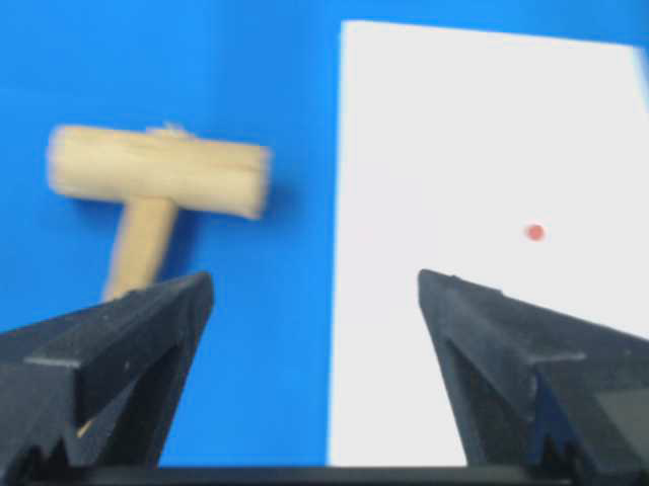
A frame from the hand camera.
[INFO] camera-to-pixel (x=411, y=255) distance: 374 mm
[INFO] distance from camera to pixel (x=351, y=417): 330 mm
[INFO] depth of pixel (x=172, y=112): 401 mm
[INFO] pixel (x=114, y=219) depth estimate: 364 mm
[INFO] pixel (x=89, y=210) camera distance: 367 mm
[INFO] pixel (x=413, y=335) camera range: 352 mm
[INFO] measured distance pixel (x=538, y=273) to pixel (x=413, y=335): 80 mm
